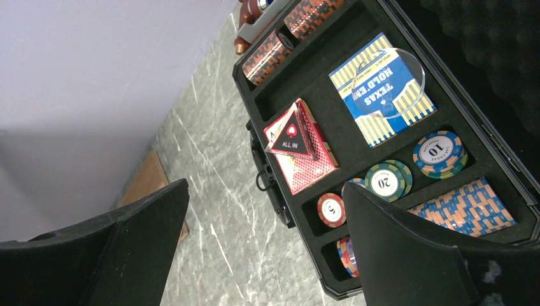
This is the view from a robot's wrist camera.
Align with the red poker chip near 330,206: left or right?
Right
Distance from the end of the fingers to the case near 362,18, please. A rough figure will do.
0.24 m
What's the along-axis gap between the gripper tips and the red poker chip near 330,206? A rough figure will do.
0.07 m
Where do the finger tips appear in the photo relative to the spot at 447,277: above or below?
Above
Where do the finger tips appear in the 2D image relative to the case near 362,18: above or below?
Below
